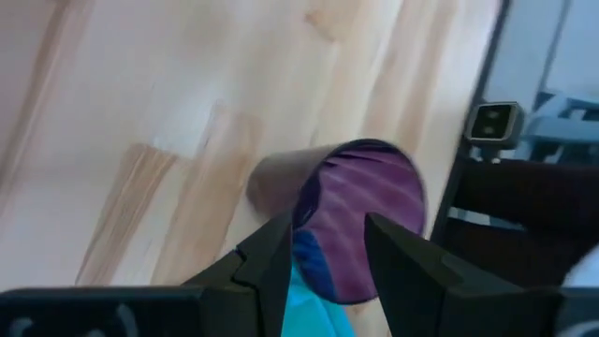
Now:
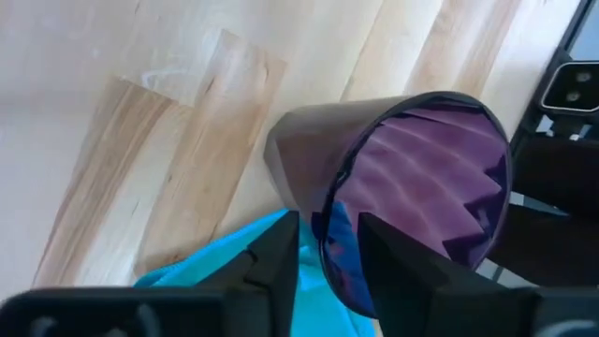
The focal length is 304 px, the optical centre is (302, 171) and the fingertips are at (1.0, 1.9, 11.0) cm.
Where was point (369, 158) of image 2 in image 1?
[331, 192]
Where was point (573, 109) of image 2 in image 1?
[490, 139]
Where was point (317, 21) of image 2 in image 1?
[286, 90]
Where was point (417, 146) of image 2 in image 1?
[365, 180]
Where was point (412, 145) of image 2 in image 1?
[361, 179]
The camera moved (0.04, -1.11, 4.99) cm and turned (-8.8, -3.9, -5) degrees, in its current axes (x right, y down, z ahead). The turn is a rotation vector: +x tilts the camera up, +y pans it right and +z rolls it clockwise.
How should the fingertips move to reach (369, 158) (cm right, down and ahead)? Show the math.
Same point in image 1: (331, 192)
Lens distortion: small
Corrected for the turn = (331, 192) rotated by (8.8, 3.9, 5) degrees = (352, 149)
Parallax in x = 352 - 369 = -17 px
Pixels from centre = 352 - 302 = 50 px
Depth = (focal length * move right - pixels from centre * move ahead) / parallax = (304 * 0.04 - 50 * 4.99) / (-17) = (12.16 - 249.5) / (-17) = -237.34 / (-17) = 14.0 cm
Right of the camera = (x - centre x) * depth / focal length = (369 - 302) * 14.0 / 304 = 3.1 cm
Down from the camera = (y - centre y) * depth / focal length = (158 - 171) * 14.0 / 304 = -0.6 cm
From the fingertips = (right, down, depth) - fingertips = (3.1, -0.6, 14.0) - (1.0, 1.9, 11.0) = (2.1, -2.5, 3.0) cm
Between the fingers? no
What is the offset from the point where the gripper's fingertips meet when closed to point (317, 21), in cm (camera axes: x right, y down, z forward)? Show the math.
Same point in image 1: (286, 90)
Lens distortion: small, but the parallax is too slight for a reliable depth
Estimated depth: about 19.0 cm
Right of the camera = (x - centre x) * depth / focal length = (317 - 302) * 19.0 / 304 = 0.9 cm
Down from the camera = (y - centre y) * depth / focal length = (21 - 171) * 19.0 / 304 = -9.4 cm
From the fingertips = (right, down, depth) - fingertips = (0.9, -9.4, 19.0) - (1.0, 1.9, 11.0) = (-0.1, -11.3, 8.0) cm
Between the fingers? no
